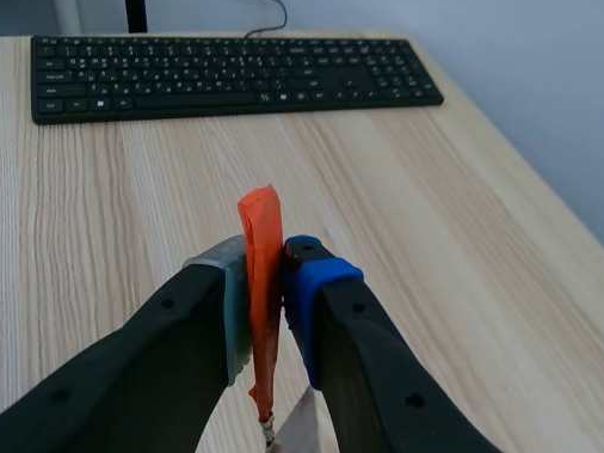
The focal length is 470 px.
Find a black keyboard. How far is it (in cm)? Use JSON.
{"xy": [90, 79], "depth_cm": 42.3}
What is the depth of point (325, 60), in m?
0.52
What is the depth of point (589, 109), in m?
0.61
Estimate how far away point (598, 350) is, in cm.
36.1
